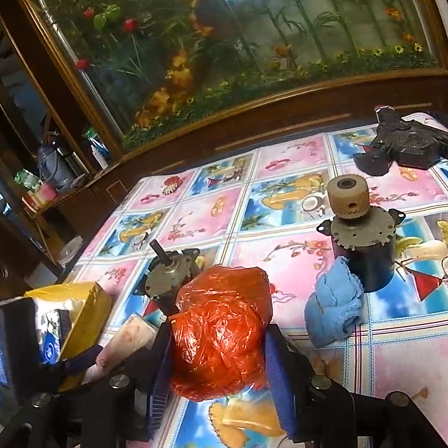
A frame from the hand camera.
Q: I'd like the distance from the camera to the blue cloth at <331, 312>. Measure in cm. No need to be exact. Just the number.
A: 18
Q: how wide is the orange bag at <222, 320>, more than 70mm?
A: No.
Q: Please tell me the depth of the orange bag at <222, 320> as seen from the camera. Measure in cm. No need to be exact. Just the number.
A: 11
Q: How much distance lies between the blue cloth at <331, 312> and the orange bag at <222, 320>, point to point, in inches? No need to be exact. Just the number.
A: 4
